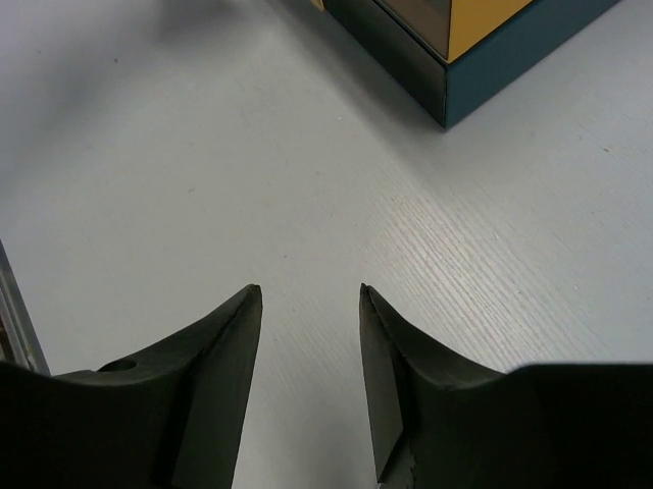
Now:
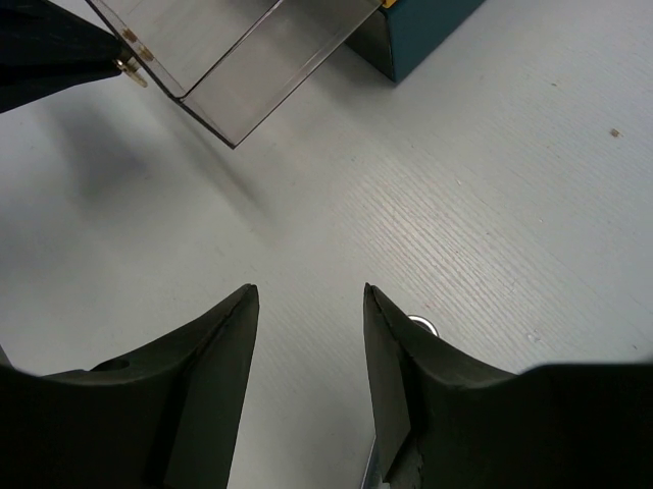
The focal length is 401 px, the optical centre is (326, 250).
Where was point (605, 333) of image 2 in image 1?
hidden
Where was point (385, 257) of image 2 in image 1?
[413, 301]
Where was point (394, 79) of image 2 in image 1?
[444, 126]
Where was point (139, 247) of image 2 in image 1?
[174, 255]
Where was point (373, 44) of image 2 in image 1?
[428, 91]
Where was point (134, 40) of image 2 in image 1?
moved
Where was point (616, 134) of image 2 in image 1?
out of view
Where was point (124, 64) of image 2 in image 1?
moved
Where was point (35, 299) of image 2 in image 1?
[70, 291]
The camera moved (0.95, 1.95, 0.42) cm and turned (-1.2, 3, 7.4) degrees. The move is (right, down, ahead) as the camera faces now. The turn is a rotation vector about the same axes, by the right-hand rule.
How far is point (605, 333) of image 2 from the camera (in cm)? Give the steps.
Same point in image 1: hidden, so can't triangulate
Estimated depth ≈ 25.9 cm
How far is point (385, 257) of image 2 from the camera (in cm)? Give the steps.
Same point in image 1: (413, 301)
Lens distortion: small
Corrected for the turn = (413, 301) rotated by (1.2, -3, -7.4) degrees = (396, 282)
Parallax in y = 282 − 257 = 25 px
Pixels from centre = 282 − 250 = 32 px
Depth = (focal length × move down − pixels from centre × move ahead) / parallax = (401 × 1.95 − 32 × 0.42) / 25 = (781.95 − 13.44) / 25 = 768.51 / 25 = 30.7 cm
